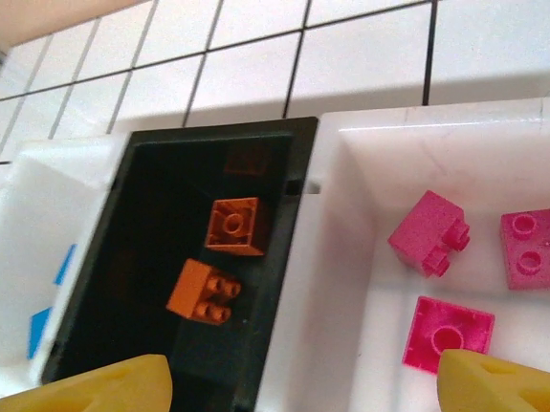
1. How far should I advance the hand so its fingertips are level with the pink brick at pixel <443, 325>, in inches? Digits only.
2.4
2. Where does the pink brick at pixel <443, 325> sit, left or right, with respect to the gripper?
right
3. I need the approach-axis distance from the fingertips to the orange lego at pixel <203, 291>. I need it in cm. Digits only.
11.1
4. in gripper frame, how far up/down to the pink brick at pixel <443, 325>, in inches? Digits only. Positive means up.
-1.5
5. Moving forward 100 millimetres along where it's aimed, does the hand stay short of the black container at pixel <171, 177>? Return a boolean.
true
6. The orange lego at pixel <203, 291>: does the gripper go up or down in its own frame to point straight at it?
down
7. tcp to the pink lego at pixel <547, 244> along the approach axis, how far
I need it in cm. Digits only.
7.3
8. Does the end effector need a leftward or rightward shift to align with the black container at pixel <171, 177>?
left
